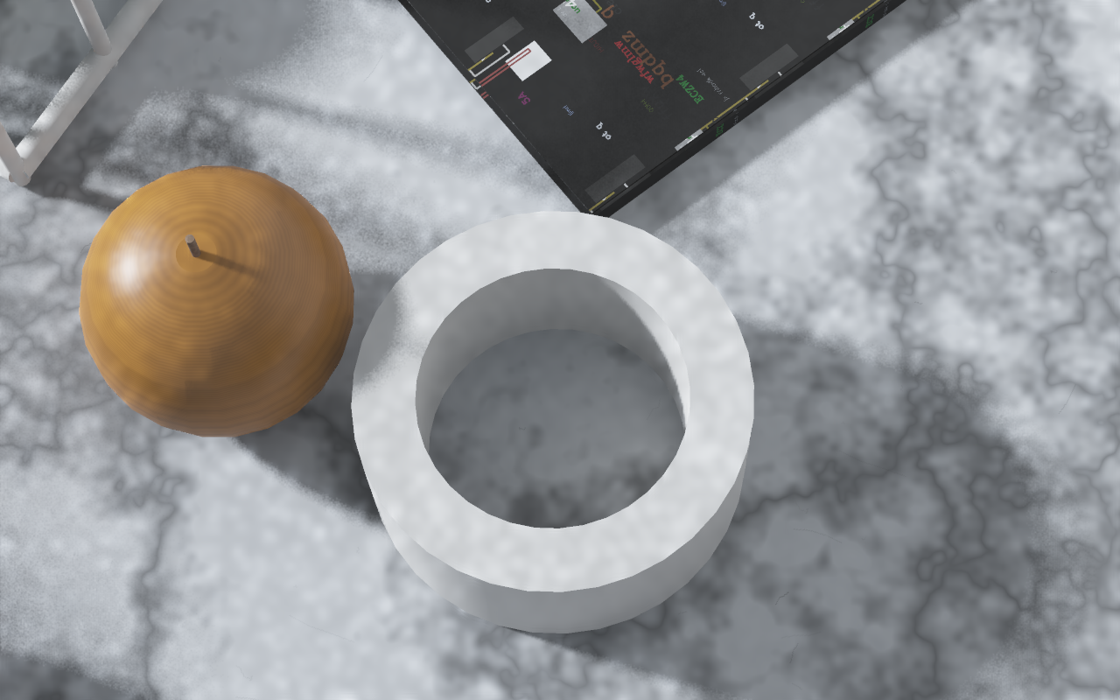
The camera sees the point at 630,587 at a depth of 63 centimetres.
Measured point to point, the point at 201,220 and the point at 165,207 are 1 centimetre apart.
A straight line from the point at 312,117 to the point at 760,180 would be 14 centimetres long.
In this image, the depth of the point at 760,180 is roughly 71 centimetres.
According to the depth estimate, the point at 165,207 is 64 centimetres from the camera.
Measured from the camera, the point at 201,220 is 64 centimetres away.
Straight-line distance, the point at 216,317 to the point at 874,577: 20 centimetres.
